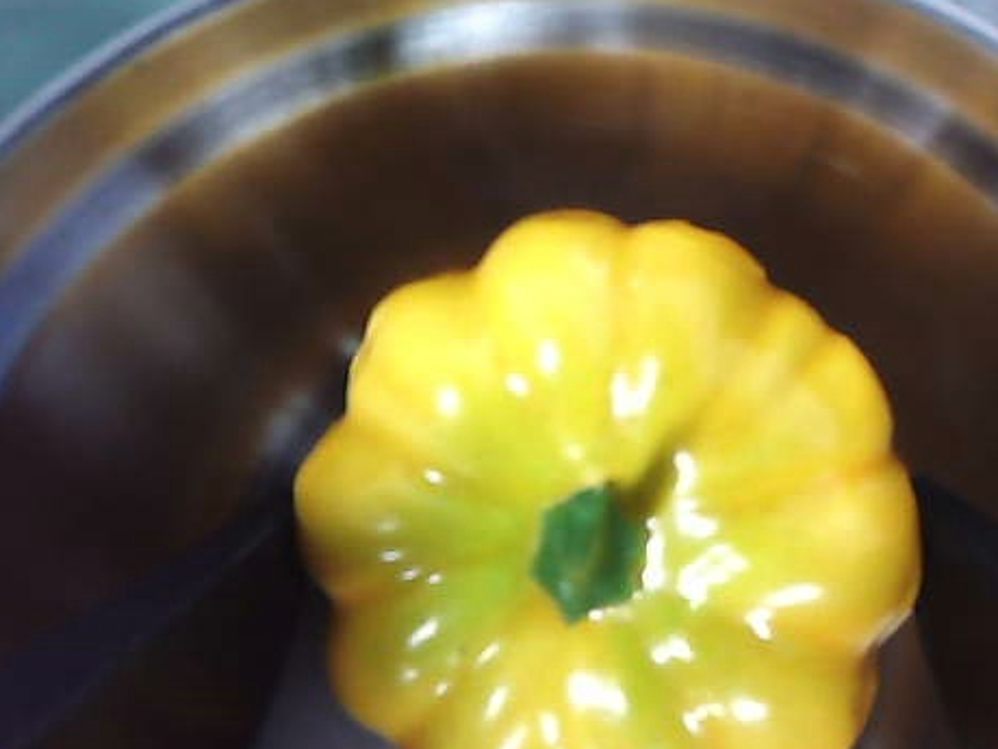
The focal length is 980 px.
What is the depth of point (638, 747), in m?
0.092
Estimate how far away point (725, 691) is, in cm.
9.4
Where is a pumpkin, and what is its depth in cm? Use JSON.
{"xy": [606, 502], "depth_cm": 9.7}
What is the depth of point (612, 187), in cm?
12.8
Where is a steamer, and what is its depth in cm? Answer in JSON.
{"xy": [150, 289], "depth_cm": 11.2}
